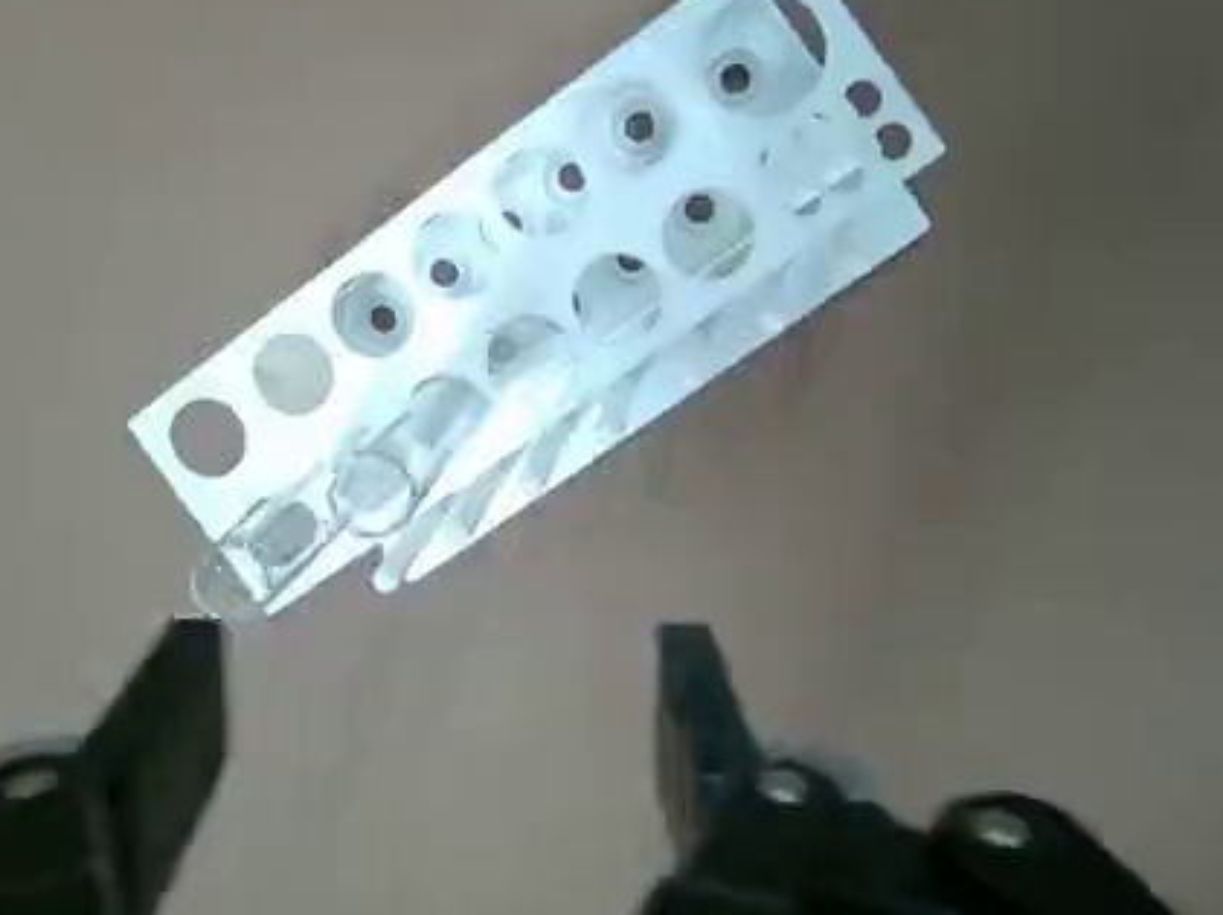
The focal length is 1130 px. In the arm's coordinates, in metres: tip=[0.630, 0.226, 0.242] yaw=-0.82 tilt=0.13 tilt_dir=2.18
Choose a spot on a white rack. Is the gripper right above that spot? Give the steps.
White rack: at (544, 274)
Going straight down, the gripper lands at: (556, 432)
Gap right in the picture ~ -0.002 m
Gap up in the picture ~ 0.043 m
Picture right, in the arm's axes = (cos(yaw), sin(yaw)) = (cos(-0.82), sin(-0.82)) = (0.682, -0.731)
Picture up, in the arm's axes = (-sin(yaw), cos(yaw)) = (0.731, 0.682)
Move = gap right * picture right + gap up * picture up = -0.002 * (0.682, -0.731) + 0.043 * (0.731, 0.682) = (0.030, 0.031) m
New position = tip + move = (0.630, 0.226) + (0.030, 0.031) = (0.660, 0.257) m
Length of the move = sqrt(0.030**2 + 0.031**2) = 0.043 m
Lined up (within 0.02 m)? 0.043 >= 0.02, so no
